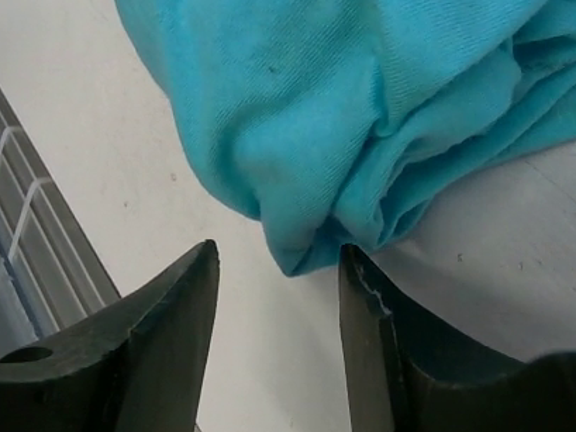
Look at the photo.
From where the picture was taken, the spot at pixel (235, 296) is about 8.3 inches away.
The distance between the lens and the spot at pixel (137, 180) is 9.7 inches.
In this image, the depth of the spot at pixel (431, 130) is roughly 3.8 inches.
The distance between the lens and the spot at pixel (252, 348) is 8.1 inches.
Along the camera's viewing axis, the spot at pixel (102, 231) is 10.6 inches out.
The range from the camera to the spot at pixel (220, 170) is 5.1 inches.
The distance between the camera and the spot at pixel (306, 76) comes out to 4.1 inches.
